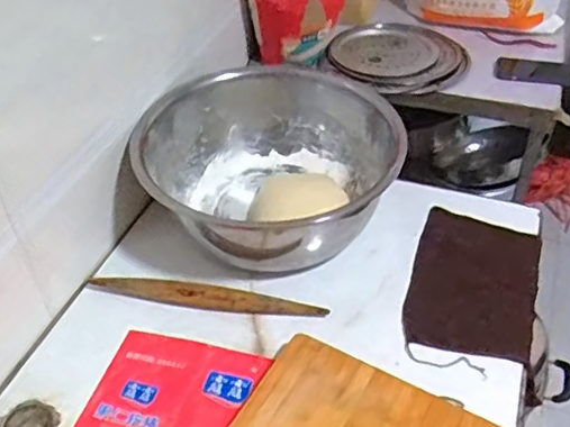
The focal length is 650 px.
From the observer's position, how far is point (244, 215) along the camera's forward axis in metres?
1.055

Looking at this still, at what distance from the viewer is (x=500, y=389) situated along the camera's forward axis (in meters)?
0.789

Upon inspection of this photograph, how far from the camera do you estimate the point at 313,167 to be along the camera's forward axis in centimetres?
115.3

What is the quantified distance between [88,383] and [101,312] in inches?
4.54

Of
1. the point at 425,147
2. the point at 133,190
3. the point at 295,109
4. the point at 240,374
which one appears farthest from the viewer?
the point at 425,147

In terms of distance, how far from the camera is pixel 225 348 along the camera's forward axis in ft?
2.769

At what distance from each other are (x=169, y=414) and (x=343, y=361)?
8.60 inches

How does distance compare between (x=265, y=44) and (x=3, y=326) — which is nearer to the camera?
(x=3, y=326)

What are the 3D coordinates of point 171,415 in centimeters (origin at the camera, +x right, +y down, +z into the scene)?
(-13.6, 24.1, 77.4)

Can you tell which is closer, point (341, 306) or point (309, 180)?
point (341, 306)

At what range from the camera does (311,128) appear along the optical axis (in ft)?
3.759

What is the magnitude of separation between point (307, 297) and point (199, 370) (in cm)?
17.7

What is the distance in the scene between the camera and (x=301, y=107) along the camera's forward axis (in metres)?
1.141

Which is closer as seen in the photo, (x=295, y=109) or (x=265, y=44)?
(x=295, y=109)

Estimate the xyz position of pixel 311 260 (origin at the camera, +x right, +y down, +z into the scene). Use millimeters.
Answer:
(39, 67, 924)

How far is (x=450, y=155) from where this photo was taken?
171.5 cm

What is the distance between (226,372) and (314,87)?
0.524 meters

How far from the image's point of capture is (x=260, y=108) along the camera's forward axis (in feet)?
3.706

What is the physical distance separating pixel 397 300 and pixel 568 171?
1.455 meters

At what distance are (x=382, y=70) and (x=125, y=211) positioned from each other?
1.975ft

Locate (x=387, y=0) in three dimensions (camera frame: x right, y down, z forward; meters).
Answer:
(0.240, -0.500, 1.515)

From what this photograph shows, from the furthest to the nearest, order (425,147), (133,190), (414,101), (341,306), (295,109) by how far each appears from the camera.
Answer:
(425,147) > (414,101) > (295,109) > (133,190) > (341,306)

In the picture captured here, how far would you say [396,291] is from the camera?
3.002 ft
